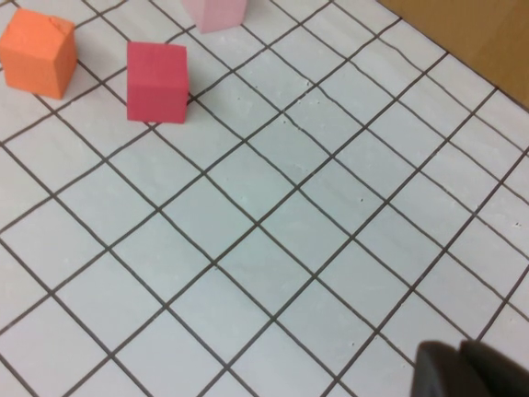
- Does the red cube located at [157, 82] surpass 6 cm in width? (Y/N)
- N
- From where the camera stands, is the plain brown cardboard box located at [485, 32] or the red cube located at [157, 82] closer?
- The red cube
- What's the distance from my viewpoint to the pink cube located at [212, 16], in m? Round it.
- 0.41 m
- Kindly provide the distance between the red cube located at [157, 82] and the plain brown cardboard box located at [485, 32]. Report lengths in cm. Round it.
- 25 cm
